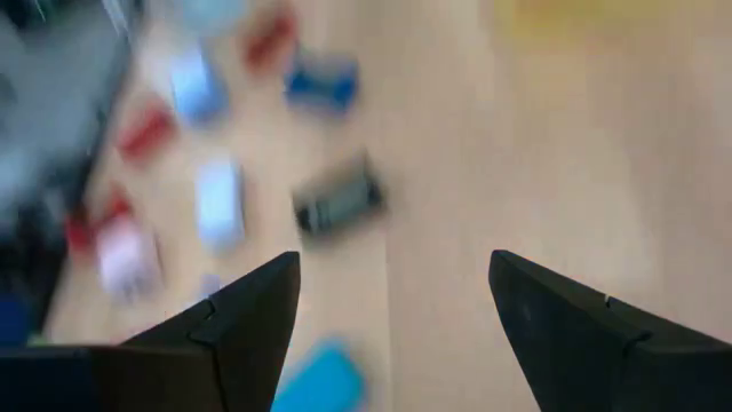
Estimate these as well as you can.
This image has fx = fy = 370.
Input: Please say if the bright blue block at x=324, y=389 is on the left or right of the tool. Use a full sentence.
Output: To reach the bright blue block at x=324, y=389, the hand has to go left.
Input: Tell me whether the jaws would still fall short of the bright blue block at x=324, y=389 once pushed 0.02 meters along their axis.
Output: Yep.
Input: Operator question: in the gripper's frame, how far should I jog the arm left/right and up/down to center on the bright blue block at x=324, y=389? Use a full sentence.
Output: In the gripper's frame, pointing the fingers straight at the bright blue block at x=324, y=389 calls for a shift of 0.033 meters to the left and 0.112 meters down.
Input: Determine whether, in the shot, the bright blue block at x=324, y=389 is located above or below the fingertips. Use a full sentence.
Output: In the shot, the bright blue block at x=324, y=389 is below the fingertips.
